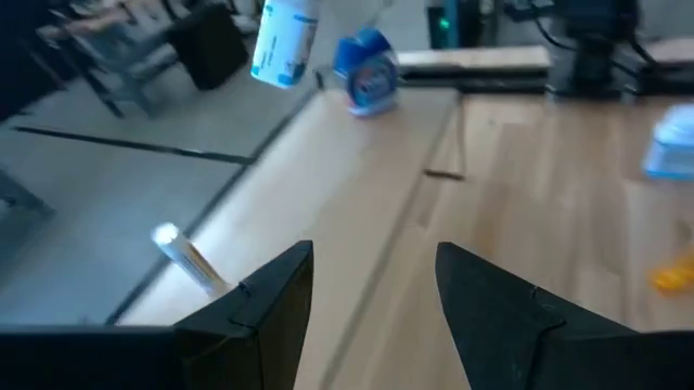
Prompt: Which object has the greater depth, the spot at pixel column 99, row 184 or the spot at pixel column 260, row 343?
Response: the spot at pixel column 99, row 184

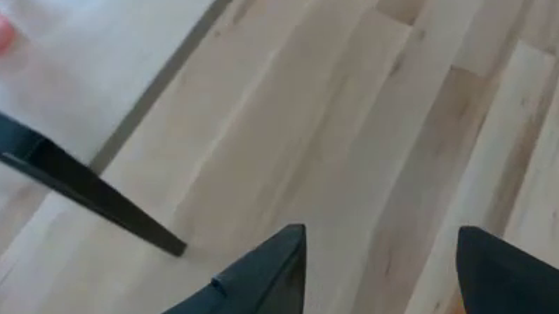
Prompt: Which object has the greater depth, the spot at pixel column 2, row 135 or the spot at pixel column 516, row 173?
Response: the spot at pixel column 516, row 173

